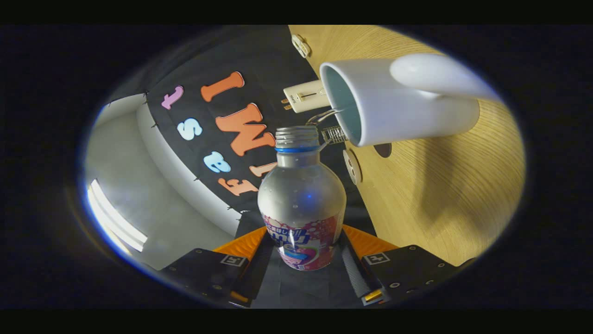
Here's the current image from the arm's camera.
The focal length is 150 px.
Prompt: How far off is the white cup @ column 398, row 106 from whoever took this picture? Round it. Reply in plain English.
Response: Roughly 0.05 m from the viewpoint.

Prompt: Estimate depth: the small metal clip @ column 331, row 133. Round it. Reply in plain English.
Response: The camera is 0.57 m from the small metal clip @ column 331, row 133.

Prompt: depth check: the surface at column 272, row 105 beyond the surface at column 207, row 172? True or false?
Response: false

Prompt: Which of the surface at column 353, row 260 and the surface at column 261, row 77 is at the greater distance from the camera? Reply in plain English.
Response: The surface at column 261, row 77 is farther.

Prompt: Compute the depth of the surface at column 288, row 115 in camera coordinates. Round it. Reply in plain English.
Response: I'd say 0.78 m.

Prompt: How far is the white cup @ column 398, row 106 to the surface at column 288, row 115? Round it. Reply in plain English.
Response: 0.81 m or so.

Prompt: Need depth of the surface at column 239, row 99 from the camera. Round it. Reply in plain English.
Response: Close to 0.71 m.

